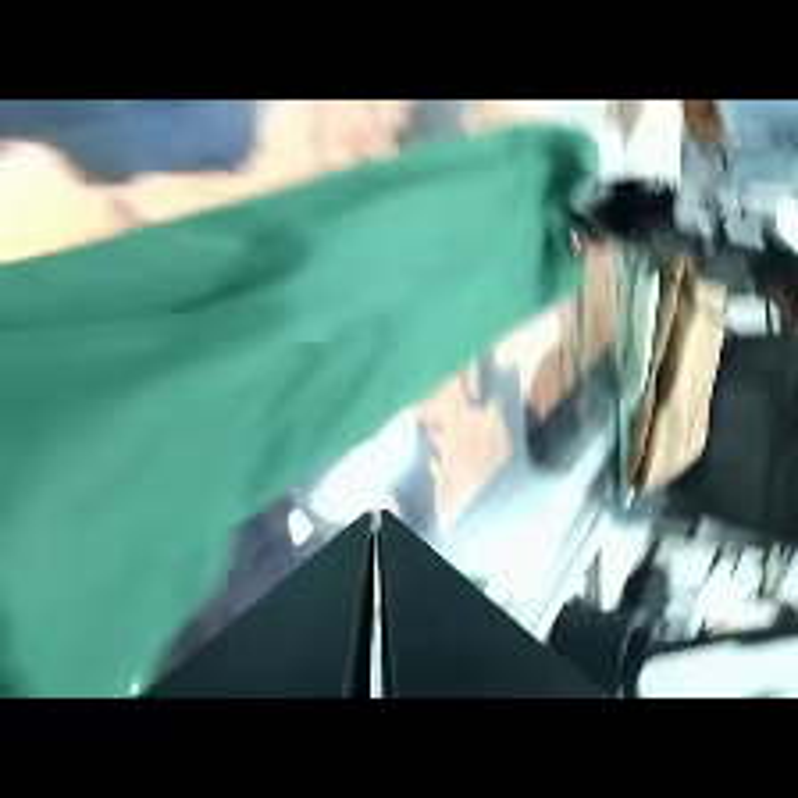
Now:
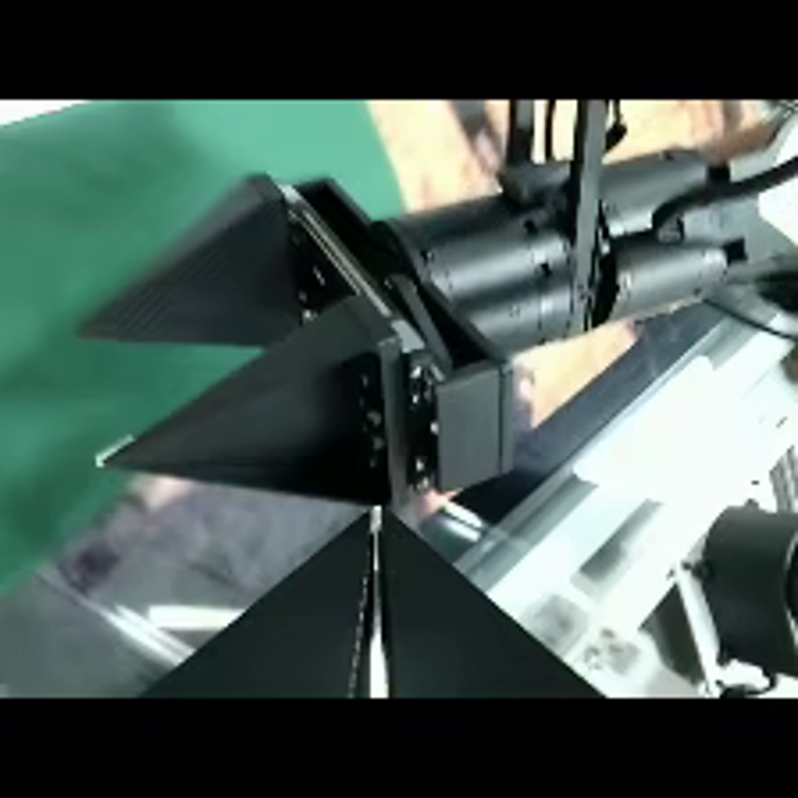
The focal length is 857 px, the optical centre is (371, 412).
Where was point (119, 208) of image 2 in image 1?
[205, 318]
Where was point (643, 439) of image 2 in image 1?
[514, 543]
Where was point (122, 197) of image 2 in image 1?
[209, 307]
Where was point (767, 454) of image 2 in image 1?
[586, 554]
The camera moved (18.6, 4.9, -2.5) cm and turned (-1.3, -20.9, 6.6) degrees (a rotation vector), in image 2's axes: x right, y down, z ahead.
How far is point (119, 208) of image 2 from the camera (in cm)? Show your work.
In image 1: (205, 318)
Lens distortion: small
Without the rotation = (205, 318) rotated by (1.3, 20.9, -6.6) degrees = (510, 300)
Shift in x = 510 - 119 = 391 px
Pixels from centre = 510 - 371 = 139 px
Depth = (focal length * move right - pixels from centre * move ahead) / shift = (857 * 18.6 - 139 * (-2.5)) / 391 = (15940.2 - (-347.5)) / 391 = 16287.7 / 391 = 41.7 cm
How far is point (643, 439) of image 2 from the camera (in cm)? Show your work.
In image 1: (514, 543)
Lens distortion: small
Without the rotation = (514, 543) rotated by (1.3, 20.9, -6.6) degrees = (888, 501)
Shift in x = 888 - 643 = 245 px
Pixels from centre = 888 - 371 = 517 px
Depth = (focal length * move right - pixels from centre * move ahead) / shift = (857 * 18.6 - 517 * (-2.5)) / 245 = (15940.2 - (-1292.5)) / 245 = 17232.7 / 245 = 70.3 cm
